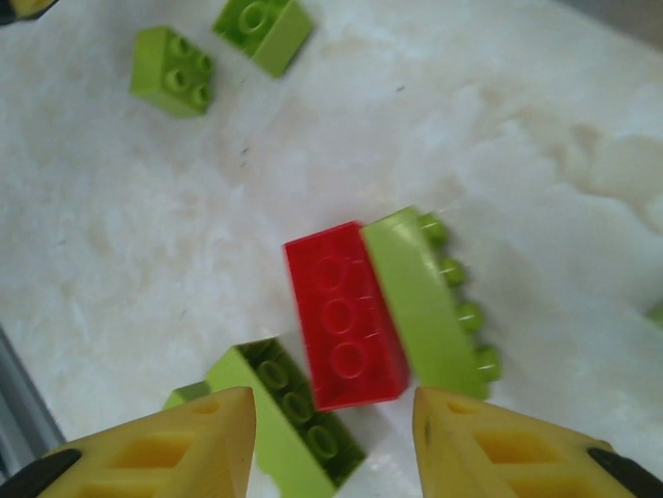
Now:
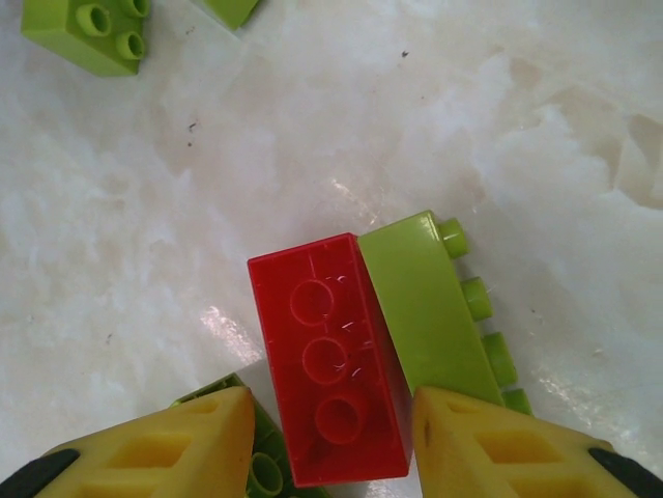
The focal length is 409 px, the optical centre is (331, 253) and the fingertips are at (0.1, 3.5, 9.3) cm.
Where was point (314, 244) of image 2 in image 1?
[329, 230]
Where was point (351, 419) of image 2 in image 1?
[358, 359]
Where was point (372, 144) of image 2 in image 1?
[377, 158]
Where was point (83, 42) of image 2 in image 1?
[169, 95]
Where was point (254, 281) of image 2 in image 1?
[287, 259]
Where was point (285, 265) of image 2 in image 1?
[309, 246]
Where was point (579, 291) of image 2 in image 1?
[537, 262]
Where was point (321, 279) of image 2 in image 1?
[336, 257]
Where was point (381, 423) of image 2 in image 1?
[380, 362]
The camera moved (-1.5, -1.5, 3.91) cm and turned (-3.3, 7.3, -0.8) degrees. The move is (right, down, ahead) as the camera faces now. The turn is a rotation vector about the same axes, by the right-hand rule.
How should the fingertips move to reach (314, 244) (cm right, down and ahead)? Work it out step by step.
Match in image 1: (329, 230)
Lens distortion: small
With the camera's turn undone = (329, 230) rotated by (3.3, -7.3, 0.8) degrees = (277, 206)
Parallax in y = 206 - 244 = -38 px
Pixels from centre = 206 - 253 = -47 px
Depth = (focal length * move down - pixels from centre * move ahead) / parallax = (409 * (-1.5) - (-47) * 3.91) / (-38) = (-613.5 - (-183.77)) / (-38) = -429.73 / (-38) = 11.3 cm
Right of the camera = (x - centre x) * depth / focal length = (314 - 331) * 11.3 / 409 = -0.5 cm
Down from the camera = (y - centre y) * depth / focal length = (244 - 253) * 11.3 / 409 = -0.2 cm
From the fingertips = (right, down, depth) - fingertips = (-0.5, -0.2, 11.3) - (0.1, 3.5, 9.3) = (-0.6, -3.7, 2.0) cm
Is that point where the fingertips would close? no
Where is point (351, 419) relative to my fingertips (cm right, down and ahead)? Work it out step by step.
Match in image 1: (358, 359)
Lens distortion: small
With the camera's turn undone = (358, 359) rotated by (3.3, -7.3, 0.8) degrees = (304, 334)
Parallax in y = 334 - 419 = -85 px
Pixels from centre = 334 - 253 = 81 px
Depth = (focal length * move down - pixels from centre * move ahead) / parallax = (409 * (-1.5) - 81 * 3.91) / (-85) = (-613.5 - 316.71) / (-85) = -930.21 / (-85) = 10.9 cm
Right of the camera = (x - centre x) * depth / focal length = (351 - 331) * 10.9 / 409 = 0.5 cm
Down from the camera = (y - centre y) * depth / focal length = (419 - 253) * 10.9 / 409 = 4.4 cm
From the fingertips = (right, down, depth) - fingertips = (0.5, 4.4, 10.9) - (0.1, 3.5, 9.3) = (0.4, 0.9, 1.6) cm
Is that point where the fingertips would close? maybe
